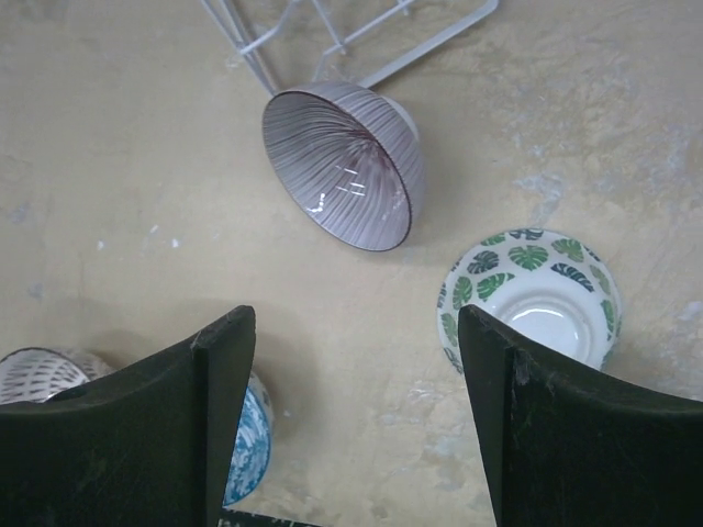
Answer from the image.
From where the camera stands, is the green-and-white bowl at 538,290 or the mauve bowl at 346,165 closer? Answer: the green-and-white bowl
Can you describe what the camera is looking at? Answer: Several patterned bowls are spread out on a worn beige surface, with a white rack at the top of the view. One bowl is tipped on its side next to the rack, and another sits upright on the right. The black gripper fingers cover part of the lower view and hide some of the bowls.
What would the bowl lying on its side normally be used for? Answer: Holding or serving food
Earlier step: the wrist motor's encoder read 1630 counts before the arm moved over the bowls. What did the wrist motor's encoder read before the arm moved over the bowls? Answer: It read 1630 counts.
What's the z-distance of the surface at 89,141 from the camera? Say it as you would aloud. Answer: thirty-five centimetres
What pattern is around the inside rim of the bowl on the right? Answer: Green and dark leaf shapes
